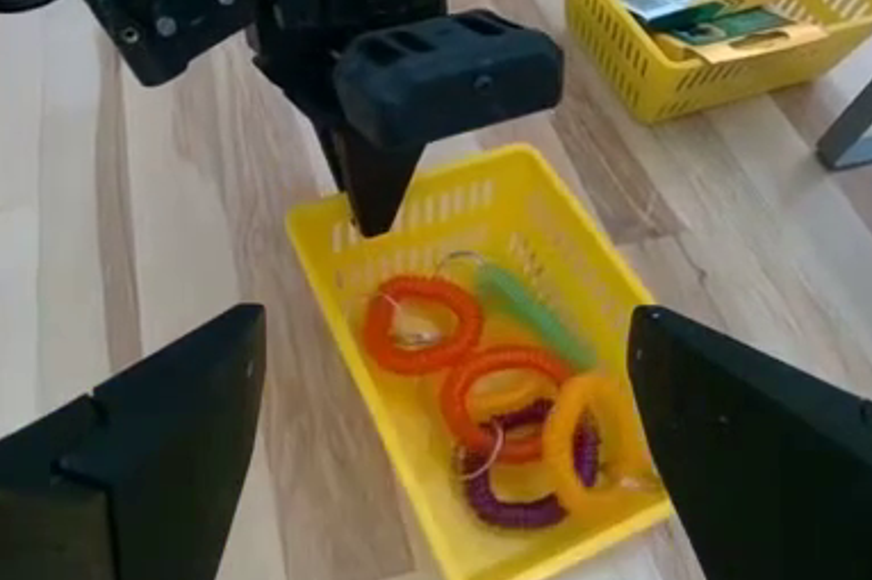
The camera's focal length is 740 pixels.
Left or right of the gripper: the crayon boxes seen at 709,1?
right
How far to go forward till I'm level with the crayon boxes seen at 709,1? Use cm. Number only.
29.5
